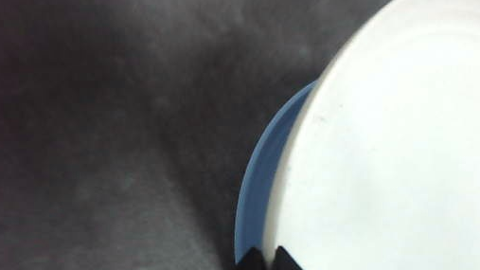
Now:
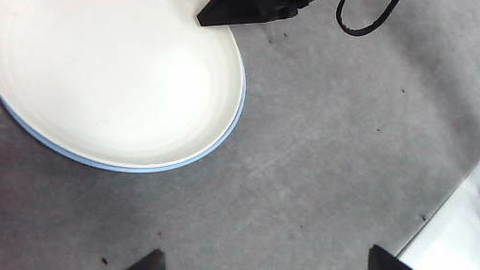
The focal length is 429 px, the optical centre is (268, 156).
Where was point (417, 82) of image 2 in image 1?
out of view
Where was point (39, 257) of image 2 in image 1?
out of view
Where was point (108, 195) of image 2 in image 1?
out of view
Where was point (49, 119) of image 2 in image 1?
out of view
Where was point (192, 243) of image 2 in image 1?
out of view
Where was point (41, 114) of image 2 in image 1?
out of view
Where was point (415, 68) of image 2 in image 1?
out of view
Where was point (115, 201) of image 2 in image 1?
out of view
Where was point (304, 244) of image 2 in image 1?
out of view
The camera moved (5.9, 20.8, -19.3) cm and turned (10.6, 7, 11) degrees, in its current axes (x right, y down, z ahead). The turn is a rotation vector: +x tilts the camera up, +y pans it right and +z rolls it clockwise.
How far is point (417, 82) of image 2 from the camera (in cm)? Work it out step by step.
Same point in image 1: out of view, so can't triangulate
Depth ≈ 54.9 cm
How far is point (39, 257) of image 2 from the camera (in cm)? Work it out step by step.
Same point in image 1: out of view, so can't triangulate
Depth ≈ 28.8 cm
